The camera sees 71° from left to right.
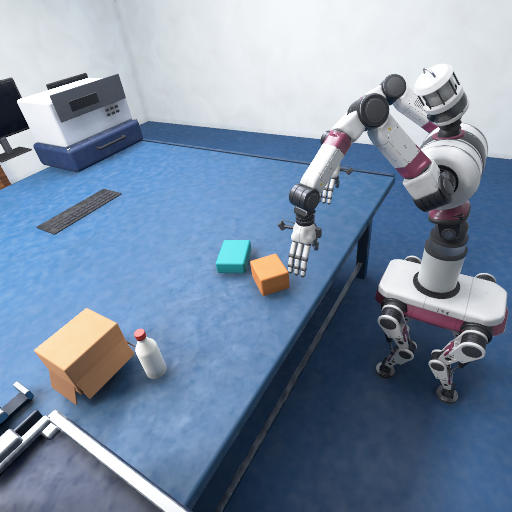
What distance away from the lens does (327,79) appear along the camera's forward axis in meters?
4.200

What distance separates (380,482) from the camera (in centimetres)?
154.2

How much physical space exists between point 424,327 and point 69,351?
190.6cm

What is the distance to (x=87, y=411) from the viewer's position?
1133 mm

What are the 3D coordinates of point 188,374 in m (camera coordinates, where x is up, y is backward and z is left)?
(-0.395, -1.200, 0.225)

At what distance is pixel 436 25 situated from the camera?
3.394 metres

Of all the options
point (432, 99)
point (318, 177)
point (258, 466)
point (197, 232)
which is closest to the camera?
point (318, 177)

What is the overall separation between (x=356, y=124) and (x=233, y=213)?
103.6 centimetres

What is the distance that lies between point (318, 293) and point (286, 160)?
1.292 meters

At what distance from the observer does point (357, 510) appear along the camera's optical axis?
4.830 ft

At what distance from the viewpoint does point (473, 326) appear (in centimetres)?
150.7

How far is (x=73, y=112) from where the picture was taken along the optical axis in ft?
8.346

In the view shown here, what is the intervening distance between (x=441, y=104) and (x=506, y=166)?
310.9cm

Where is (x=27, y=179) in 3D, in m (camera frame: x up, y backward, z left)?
(0.573, -2.698, 1.712)

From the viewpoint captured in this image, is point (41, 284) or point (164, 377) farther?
point (41, 284)

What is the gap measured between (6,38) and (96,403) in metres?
4.850

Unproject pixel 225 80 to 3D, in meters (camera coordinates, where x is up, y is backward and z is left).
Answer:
(2.397, -4.916, 0.417)

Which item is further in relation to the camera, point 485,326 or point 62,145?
point 62,145

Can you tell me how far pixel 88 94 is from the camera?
8.542 feet

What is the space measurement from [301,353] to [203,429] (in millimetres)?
1136

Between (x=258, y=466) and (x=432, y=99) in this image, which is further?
(x=258, y=466)

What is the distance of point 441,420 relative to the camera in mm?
1718

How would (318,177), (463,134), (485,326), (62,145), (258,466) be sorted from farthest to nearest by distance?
(62,145), (258,466), (485,326), (463,134), (318,177)
